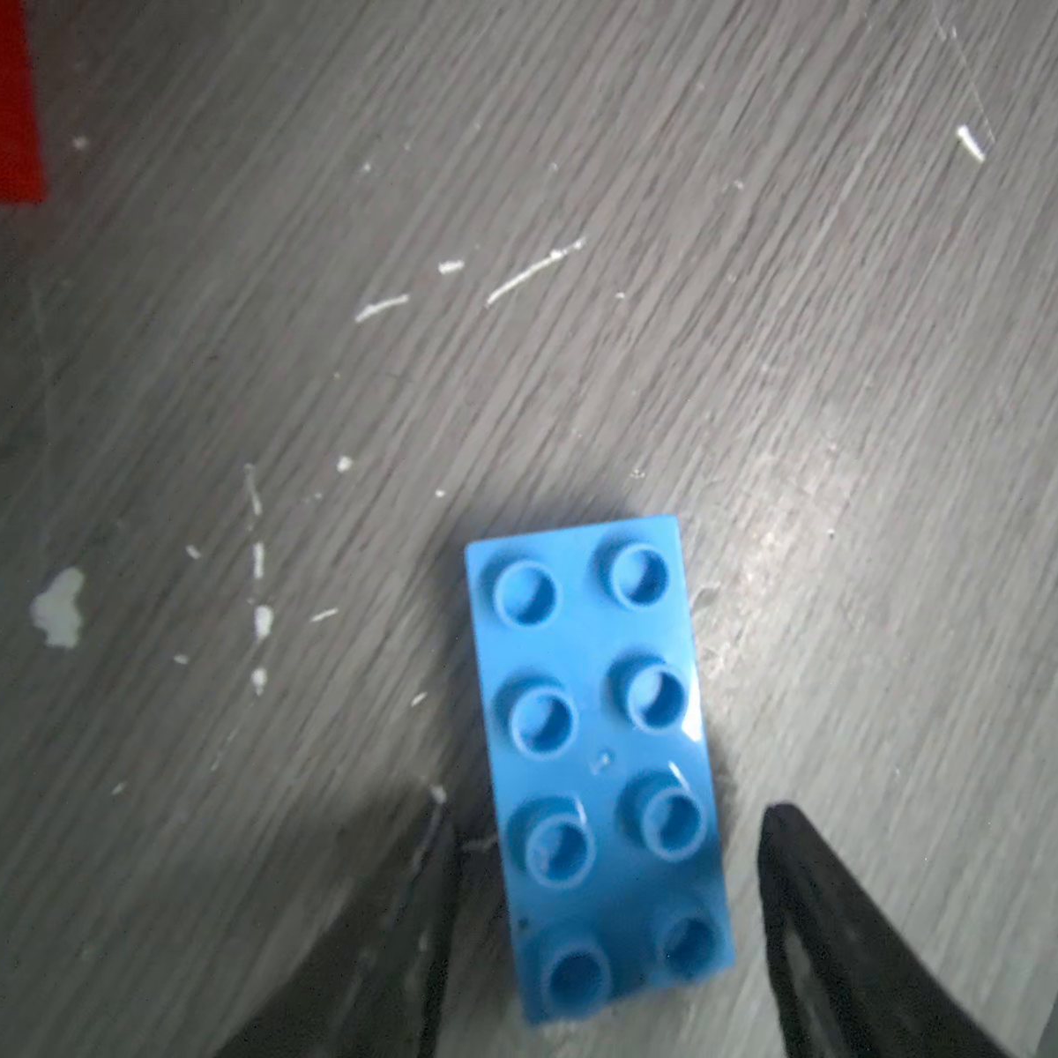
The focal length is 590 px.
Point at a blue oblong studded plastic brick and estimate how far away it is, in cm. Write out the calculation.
Position in the image: (579, 597)
Opposite edges: (493, 783), (707, 755)
Apparent span = sqrt((707 - 493)^2 + (783 - 755)^2) = 216 px
Physical span: about 3.1 cm
Distance from the camera = focal length * physical span / apparent span = 590 * 3.1 / 216 = 8.5 cm
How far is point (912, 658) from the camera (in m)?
0.12
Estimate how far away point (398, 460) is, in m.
0.10
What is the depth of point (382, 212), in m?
0.10
